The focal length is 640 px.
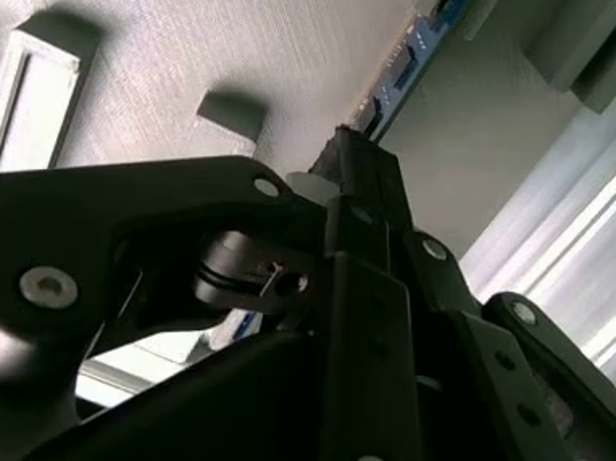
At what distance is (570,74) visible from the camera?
0.457 ft

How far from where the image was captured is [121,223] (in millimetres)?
90

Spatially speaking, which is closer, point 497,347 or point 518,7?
point 497,347

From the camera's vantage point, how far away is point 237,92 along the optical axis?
6.61 inches

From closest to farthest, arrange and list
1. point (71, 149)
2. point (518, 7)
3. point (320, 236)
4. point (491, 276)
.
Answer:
point (320, 236) → point (518, 7) → point (71, 149) → point (491, 276)

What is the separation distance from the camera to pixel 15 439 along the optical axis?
2.70 inches

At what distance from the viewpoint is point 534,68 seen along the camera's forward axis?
0.531 ft

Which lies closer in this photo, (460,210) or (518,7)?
(518,7)

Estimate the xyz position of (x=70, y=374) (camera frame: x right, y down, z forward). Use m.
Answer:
(-0.028, 0.017, 0.075)

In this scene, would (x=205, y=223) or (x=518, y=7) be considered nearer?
(x=205, y=223)

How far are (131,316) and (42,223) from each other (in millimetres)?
26

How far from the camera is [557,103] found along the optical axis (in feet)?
0.548

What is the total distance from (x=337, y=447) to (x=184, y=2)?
0.122 m

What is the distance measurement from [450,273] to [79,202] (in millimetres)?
68

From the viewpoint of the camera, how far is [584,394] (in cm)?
10.7

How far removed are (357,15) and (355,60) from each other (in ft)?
0.038

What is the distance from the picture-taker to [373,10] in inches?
6.09

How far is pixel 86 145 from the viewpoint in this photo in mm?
178

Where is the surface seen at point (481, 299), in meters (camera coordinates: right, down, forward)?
(0.057, 0.022, 0.209)

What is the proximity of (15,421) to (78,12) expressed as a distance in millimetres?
118

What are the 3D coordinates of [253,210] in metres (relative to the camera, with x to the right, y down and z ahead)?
(-0.009, -0.003, 0.107)

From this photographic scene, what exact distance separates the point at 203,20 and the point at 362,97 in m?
0.045

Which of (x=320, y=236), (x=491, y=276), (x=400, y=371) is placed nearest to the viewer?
(x=400, y=371)
